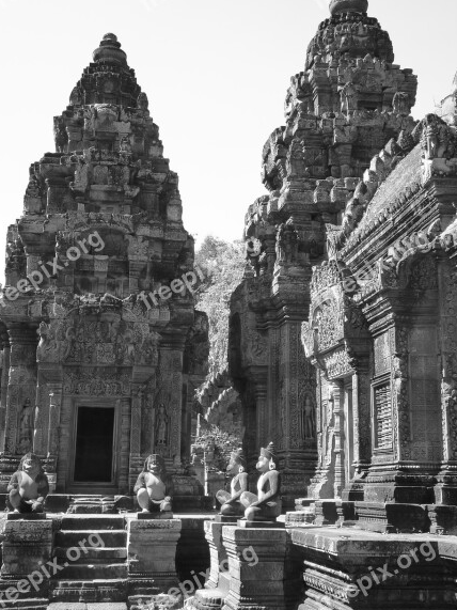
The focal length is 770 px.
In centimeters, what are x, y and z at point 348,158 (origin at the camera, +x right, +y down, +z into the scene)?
(295, -360, 1903)

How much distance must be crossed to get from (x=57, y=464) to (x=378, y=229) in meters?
8.28

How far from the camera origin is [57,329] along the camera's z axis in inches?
616

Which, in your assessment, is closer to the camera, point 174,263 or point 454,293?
point 454,293

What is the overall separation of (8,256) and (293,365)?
23.3 ft

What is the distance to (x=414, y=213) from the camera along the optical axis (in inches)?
390

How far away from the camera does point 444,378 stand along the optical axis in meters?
8.69

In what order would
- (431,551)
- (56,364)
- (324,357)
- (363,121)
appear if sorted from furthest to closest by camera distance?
(363,121), (56,364), (324,357), (431,551)

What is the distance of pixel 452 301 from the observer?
8839 mm

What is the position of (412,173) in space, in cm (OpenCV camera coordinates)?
(279, -199, 1174)

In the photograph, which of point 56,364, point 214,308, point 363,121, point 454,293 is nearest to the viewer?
point 454,293

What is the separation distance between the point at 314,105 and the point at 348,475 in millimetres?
11850

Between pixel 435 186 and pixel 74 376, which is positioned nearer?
pixel 435 186

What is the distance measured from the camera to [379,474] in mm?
9295

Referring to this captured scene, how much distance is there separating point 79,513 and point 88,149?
860 centimetres

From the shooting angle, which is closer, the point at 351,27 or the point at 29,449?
the point at 29,449

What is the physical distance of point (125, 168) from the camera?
18037 millimetres

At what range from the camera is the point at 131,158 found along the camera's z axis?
60.1 feet

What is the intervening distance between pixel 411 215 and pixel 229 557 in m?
4.83

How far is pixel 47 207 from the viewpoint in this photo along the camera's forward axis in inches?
704

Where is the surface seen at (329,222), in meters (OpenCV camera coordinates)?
(2.36, -1.92, 18.07)

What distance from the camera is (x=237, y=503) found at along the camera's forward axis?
992cm

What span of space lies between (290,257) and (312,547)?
10974mm
